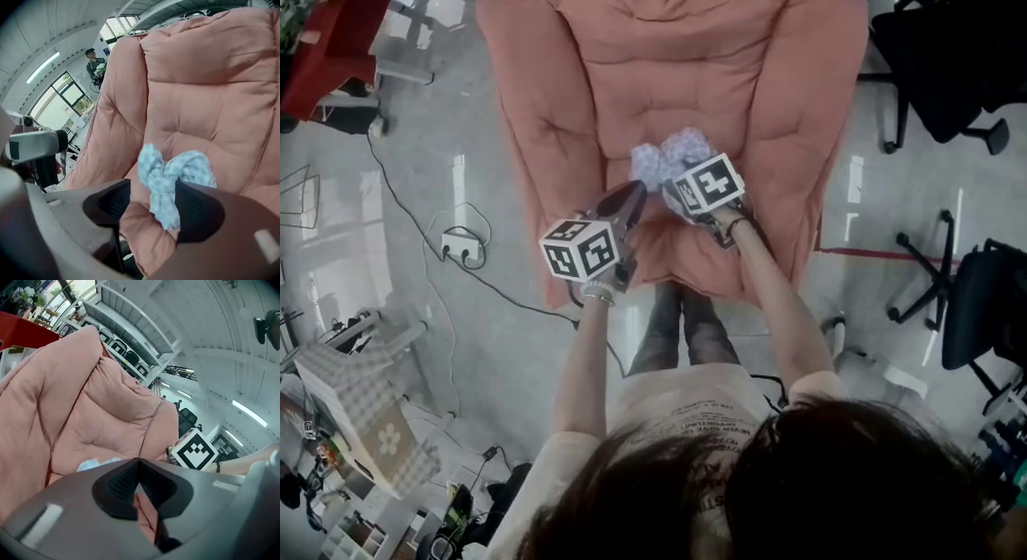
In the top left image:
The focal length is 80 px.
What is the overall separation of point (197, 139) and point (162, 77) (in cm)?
20.5

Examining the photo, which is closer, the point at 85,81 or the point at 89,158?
the point at 89,158

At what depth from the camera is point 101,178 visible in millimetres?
282

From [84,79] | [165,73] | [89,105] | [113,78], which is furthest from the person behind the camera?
[89,105]

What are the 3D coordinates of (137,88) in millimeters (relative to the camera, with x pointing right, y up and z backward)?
(-12, 178, -259)

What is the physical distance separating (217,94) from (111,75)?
32.1 centimetres

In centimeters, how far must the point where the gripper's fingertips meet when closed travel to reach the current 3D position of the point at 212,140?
18.6

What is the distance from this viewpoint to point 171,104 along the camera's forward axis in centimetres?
21.5

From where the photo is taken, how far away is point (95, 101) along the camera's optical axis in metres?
3.412

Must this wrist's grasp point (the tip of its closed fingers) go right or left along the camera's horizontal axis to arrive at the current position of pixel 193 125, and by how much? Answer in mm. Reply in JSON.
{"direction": "right", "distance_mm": 131}

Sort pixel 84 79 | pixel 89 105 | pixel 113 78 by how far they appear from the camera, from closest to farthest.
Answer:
pixel 113 78, pixel 84 79, pixel 89 105

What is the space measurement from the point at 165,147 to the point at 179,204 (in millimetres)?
204

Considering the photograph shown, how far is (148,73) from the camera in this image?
235 mm

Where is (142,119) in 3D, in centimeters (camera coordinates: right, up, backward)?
(0.8, 7.8, -31.0)

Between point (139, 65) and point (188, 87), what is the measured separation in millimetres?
186

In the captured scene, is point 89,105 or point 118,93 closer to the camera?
point 118,93

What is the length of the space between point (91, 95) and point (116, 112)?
407.3cm

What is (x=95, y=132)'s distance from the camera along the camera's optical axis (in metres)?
0.296

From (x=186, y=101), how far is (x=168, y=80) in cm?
8.5

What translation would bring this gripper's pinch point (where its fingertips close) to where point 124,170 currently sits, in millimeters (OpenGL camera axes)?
(-74, -70, -223)

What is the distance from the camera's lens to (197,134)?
19.0cm

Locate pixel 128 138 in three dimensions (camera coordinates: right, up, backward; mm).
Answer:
(-45, 7, -313)

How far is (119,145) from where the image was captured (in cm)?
30.2

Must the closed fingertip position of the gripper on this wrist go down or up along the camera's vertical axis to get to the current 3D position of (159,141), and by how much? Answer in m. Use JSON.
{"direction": "up", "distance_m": 0.049}

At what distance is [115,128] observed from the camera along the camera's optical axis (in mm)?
294

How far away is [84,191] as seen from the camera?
0.050m

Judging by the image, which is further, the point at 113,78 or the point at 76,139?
the point at 76,139
